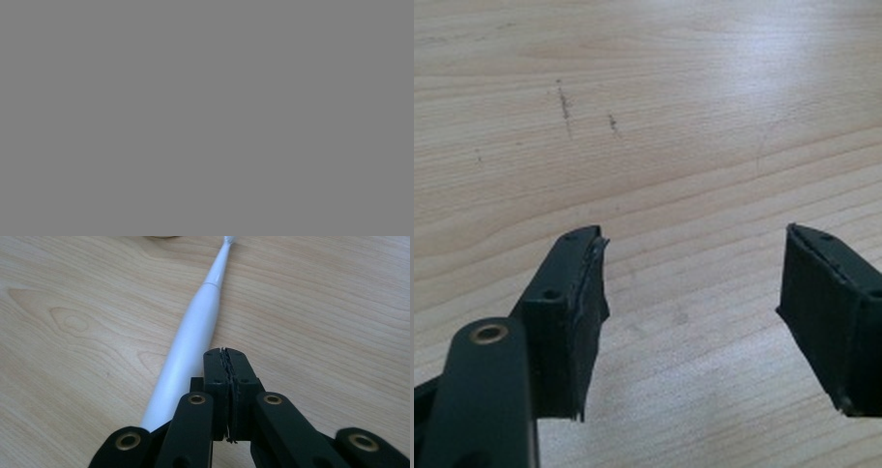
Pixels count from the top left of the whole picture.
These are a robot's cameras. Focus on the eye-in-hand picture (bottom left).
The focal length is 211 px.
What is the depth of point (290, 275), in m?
0.18
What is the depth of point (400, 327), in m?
0.15
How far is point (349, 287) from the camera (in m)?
0.17
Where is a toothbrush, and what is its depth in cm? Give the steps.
Location: (193, 333)
Opposite edges: (177, 328), (210, 340)
Span in the image = sqrt((210 - 177)^2 + (340 - 328)^2) = 35 px
Physical span: about 2.5 cm
Distance from the camera = focal length * physical span / span in the image = 211 * 2.5 / 35 = 15.1 cm
